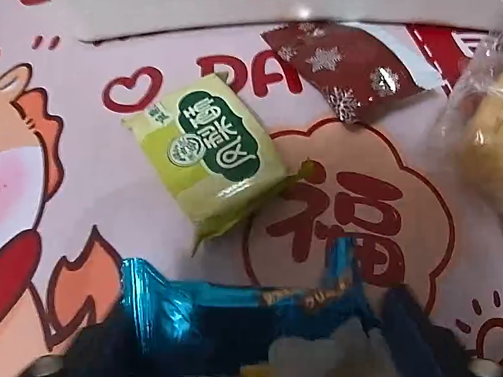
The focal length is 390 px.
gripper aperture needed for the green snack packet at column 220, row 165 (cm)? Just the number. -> 3.9
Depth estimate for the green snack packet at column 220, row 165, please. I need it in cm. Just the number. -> 12.7
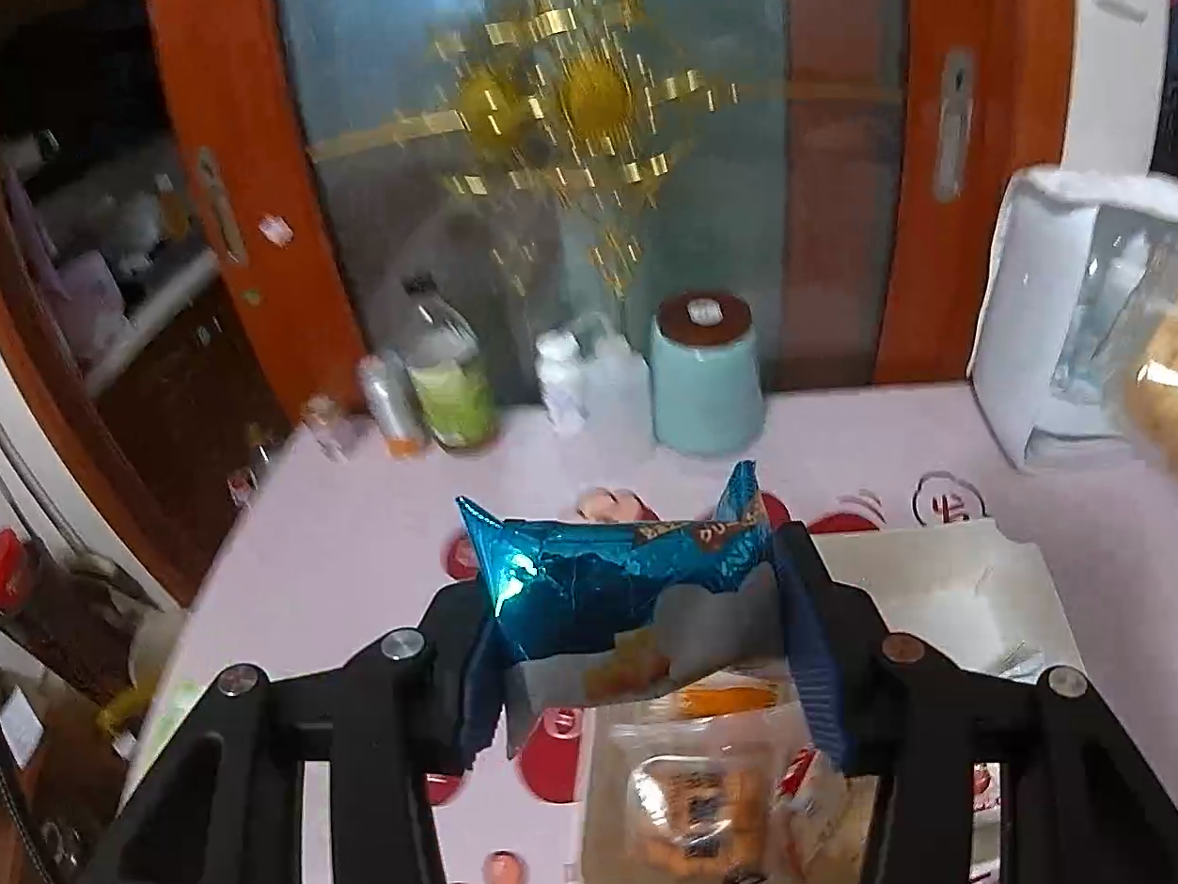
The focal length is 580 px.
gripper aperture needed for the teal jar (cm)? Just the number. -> 9.7
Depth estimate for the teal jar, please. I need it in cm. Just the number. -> 49.8
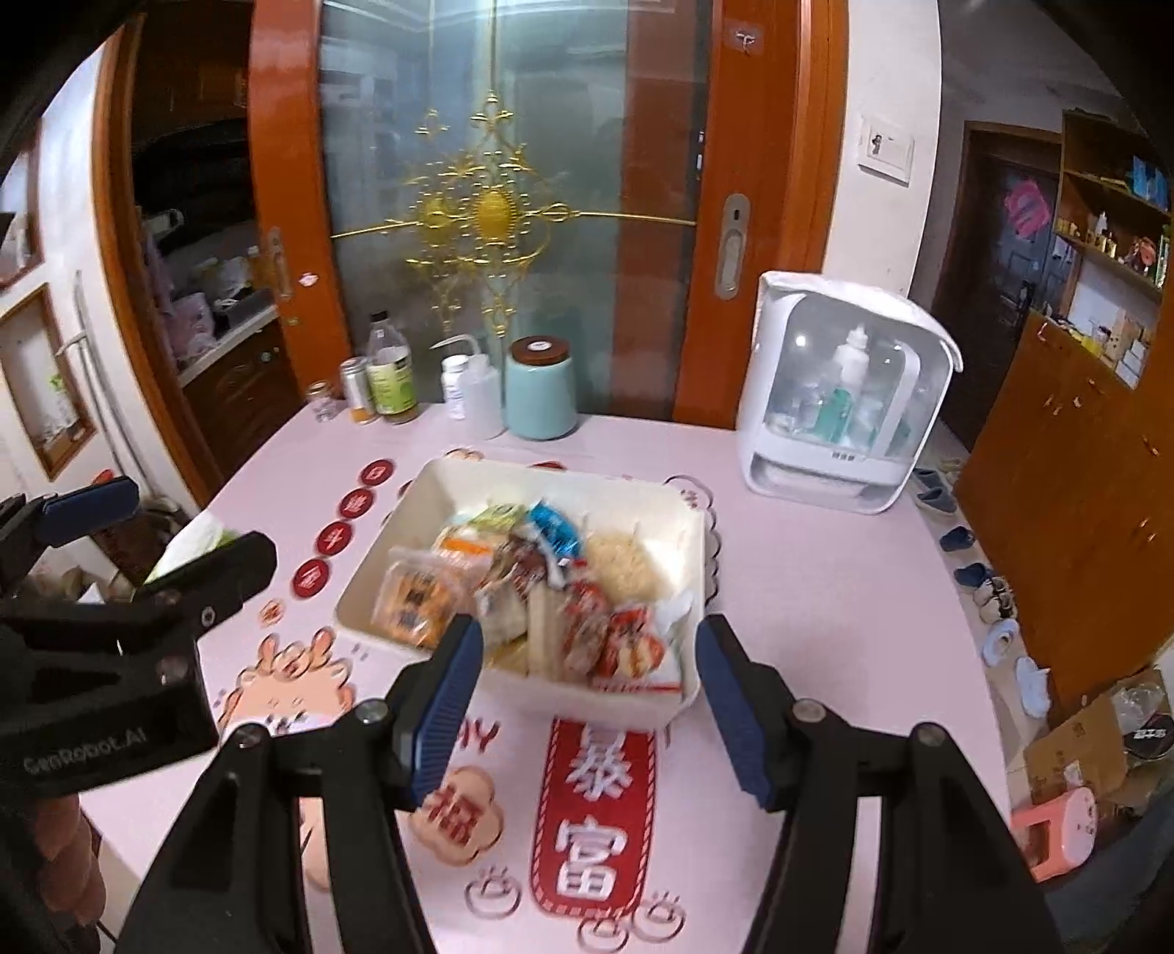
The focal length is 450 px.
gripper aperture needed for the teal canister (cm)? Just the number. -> 10.1
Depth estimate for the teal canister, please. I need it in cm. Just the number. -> 59.7
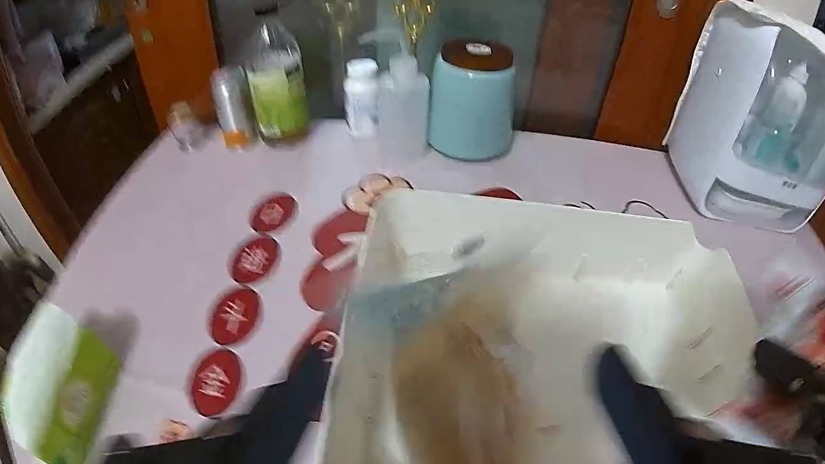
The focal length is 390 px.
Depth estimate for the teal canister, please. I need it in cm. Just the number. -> 40.6
